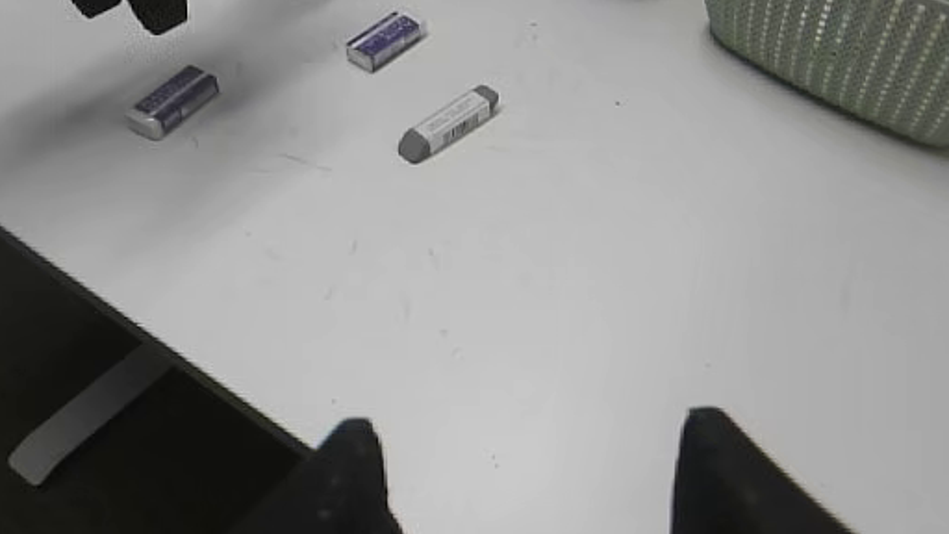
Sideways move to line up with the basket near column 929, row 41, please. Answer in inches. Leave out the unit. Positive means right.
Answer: 7.8
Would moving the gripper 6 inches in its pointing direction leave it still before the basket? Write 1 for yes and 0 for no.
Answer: 1
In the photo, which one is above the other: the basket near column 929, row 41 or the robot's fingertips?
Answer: the basket near column 929, row 41
